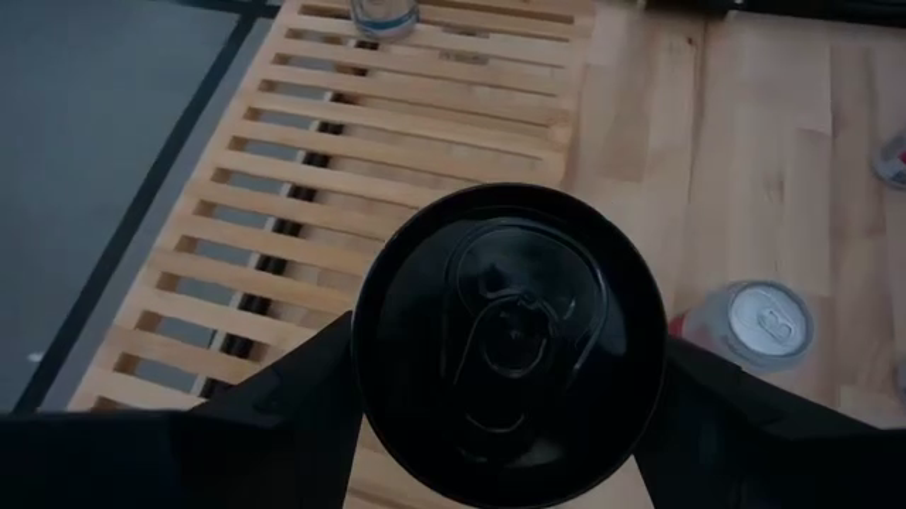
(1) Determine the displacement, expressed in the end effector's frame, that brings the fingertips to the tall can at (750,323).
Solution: Right by 18.3 cm, then down by 8.6 cm, then forward by 17.1 cm
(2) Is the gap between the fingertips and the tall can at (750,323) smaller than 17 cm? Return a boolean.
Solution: False
